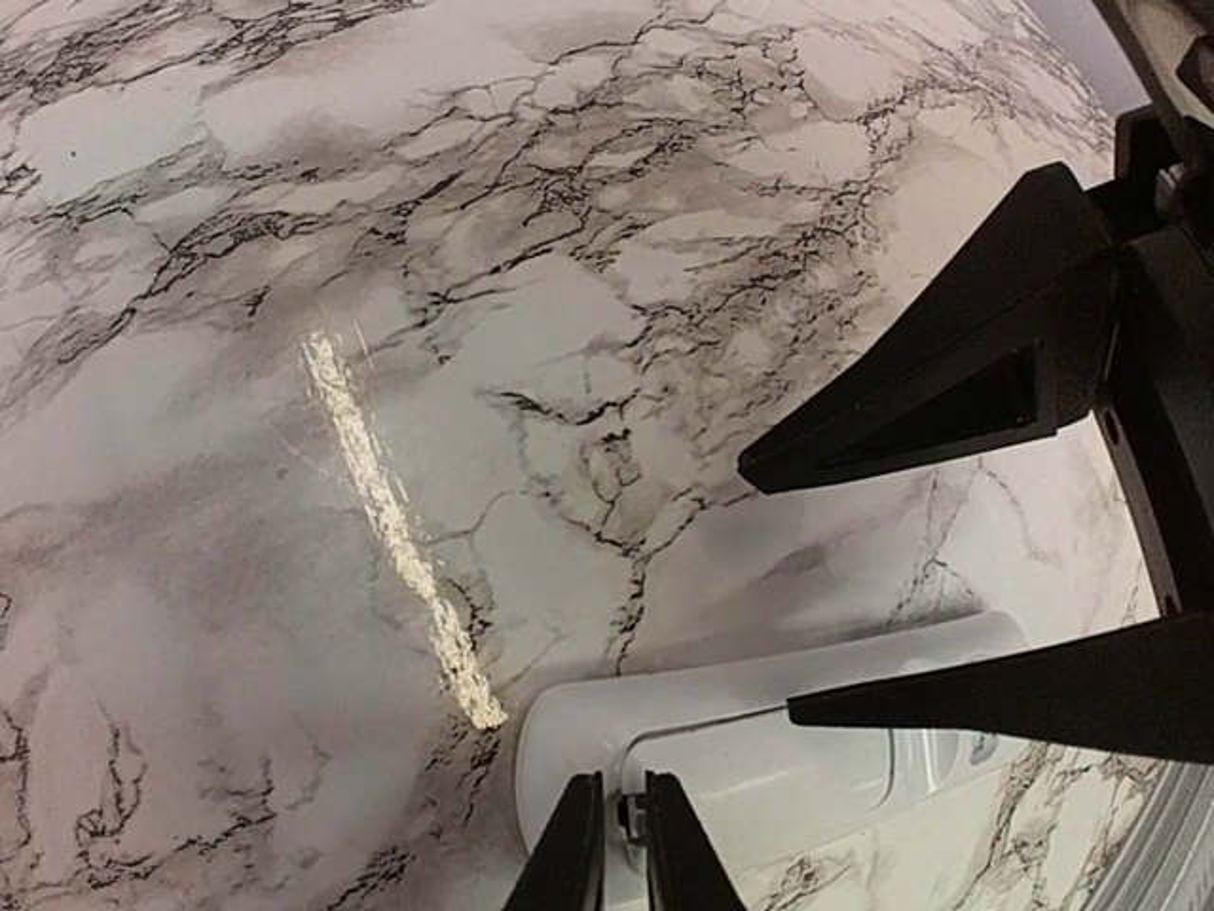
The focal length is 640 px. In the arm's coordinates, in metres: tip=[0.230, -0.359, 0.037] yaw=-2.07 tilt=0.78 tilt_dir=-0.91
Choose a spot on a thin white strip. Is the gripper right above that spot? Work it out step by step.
Thin white strip: pixel (331, 378)
Where the gripper would land: (611, 793)
Gap right in the picture ≈ -0.053 m
Gap up in the picture ≈ 0.077 m
Picture right, in the arm's axes = (cos(yaw), sin(yaw)) = (cos(-2.07), sin(-2.07)) = (-0.479, -0.878)
Picture up, in the arm's axes = (-sin(yaw), cos(yaw)) = (0.878, -0.479)
Move = gap right × picture right + gap up × picture up = -0.053 × (-0.479, -0.878) + 0.077 × (0.878, -0.479) = (0.093, 0.010) m
New position = tip + move = (0.230, -0.359) + (0.093, 0.010) = (0.323, -0.349) m
Distance to move = √(0.093² + 0.010²) = 0.094 m
Lined up (within 0.02 m)? 0.094 ≥ 0.02, so no
